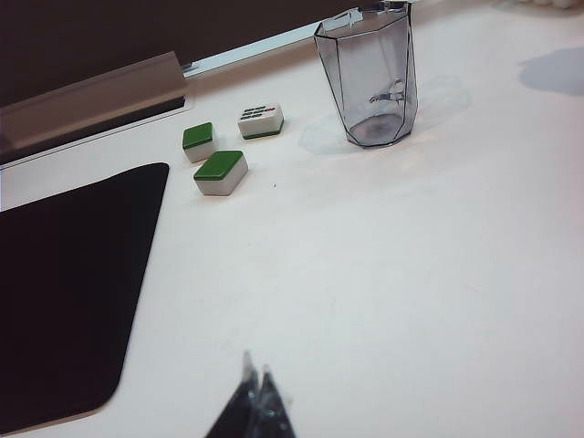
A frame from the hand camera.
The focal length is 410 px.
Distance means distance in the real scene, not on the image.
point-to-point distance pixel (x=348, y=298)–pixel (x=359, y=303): 8 millimeters
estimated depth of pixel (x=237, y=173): 388 millimeters
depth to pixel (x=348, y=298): 252 millimeters
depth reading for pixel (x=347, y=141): 398 millimeters
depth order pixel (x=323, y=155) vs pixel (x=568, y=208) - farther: Pixel (x=323, y=155)
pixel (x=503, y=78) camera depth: 413 millimeters
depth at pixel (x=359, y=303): 247 millimeters
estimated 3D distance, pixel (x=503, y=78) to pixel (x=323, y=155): 198 millimeters
